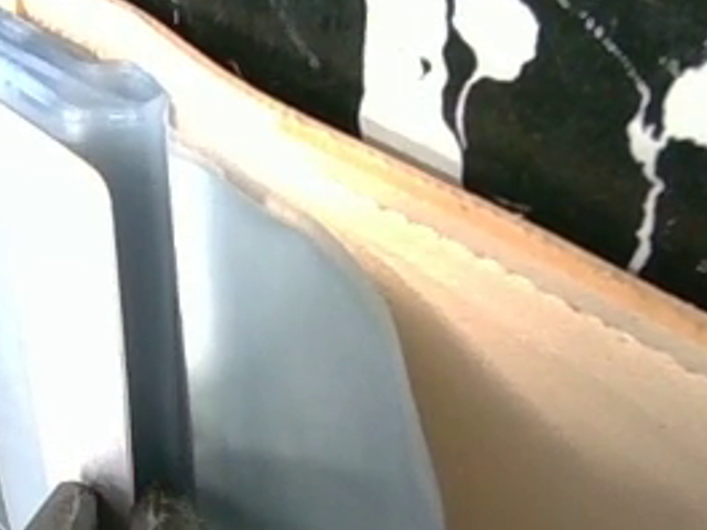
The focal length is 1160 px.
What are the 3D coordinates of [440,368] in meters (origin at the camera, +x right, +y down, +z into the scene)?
(0.007, 0.009, 0.101)

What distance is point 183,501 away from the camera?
12.9 cm

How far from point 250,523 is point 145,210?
38 mm

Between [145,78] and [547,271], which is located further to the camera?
[145,78]

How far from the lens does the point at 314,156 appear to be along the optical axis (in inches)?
4.00

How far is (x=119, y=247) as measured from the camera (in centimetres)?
11.8

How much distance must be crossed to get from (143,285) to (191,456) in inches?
0.96

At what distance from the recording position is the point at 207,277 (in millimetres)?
119

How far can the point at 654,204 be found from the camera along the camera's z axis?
0.277 ft

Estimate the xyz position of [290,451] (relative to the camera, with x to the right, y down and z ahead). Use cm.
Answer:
(-0.7, 1.9, 12.0)

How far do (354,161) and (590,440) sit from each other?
1.16 inches

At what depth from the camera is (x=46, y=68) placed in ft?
0.39

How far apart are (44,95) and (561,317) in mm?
57

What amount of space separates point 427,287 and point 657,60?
27 mm

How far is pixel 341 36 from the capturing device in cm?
9.9

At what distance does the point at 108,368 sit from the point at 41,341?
1.5 cm

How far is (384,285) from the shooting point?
0.334ft

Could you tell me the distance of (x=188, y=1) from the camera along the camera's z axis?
112 mm

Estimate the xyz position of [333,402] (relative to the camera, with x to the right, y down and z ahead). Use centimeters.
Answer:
(-0.2, 1.3, 11.2)
